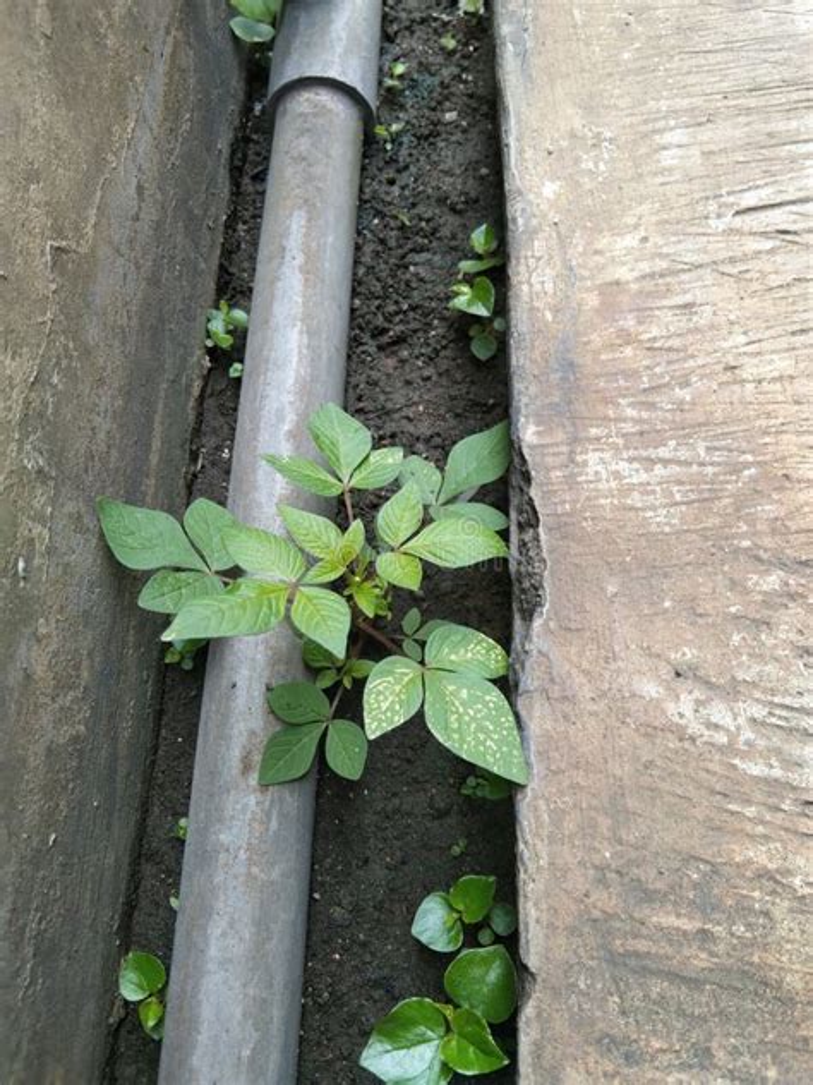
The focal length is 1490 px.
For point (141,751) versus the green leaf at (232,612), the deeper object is point (141,751).
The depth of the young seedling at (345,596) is 68.7cm.
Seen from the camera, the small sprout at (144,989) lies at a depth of 66.4cm.
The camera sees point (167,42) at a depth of 74.8cm.
